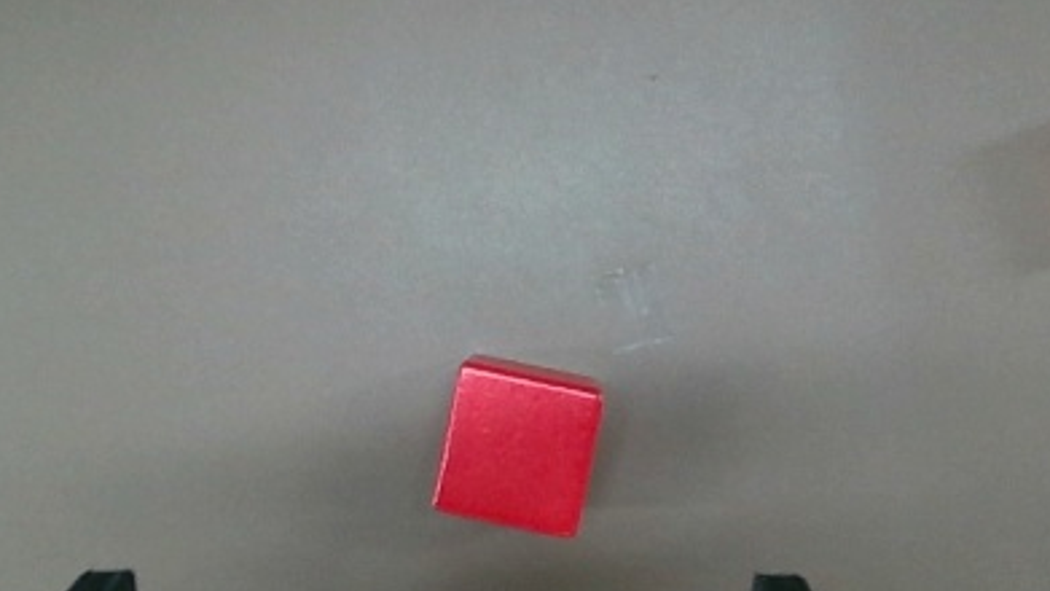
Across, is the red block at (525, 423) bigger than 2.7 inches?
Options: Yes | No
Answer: No
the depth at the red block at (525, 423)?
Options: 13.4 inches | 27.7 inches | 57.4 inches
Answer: 13.4 inches
